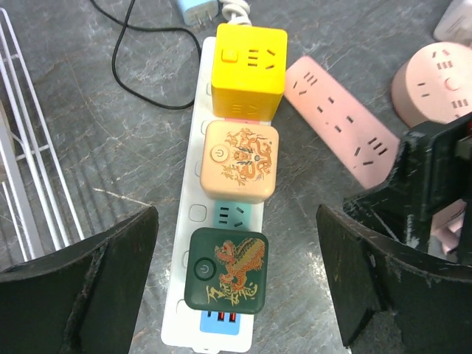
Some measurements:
### Which one is closer to the lens, the green cube or the yellow cube plug seen at x=249, y=63, in this image? Format: JSON
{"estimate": "green cube"}

### In this picture, how far from the camera is the white power strip seen at x=181, y=324, in centimetres? Round it. Format: JSON
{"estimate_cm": 25}

### Can I get the width of the yellow cube plug seen at x=249, y=63, in centimetres? Round it. Format: JSON
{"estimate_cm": 6}

### The green cube less wide than 8 centimetres? Format: JSON
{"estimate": true}

### Say how far the yellow cube plug seen at x=249, y=63 is from the green cube seen at x=226, y=267. Use centimetres. Round it. Format: JSON
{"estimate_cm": 16}

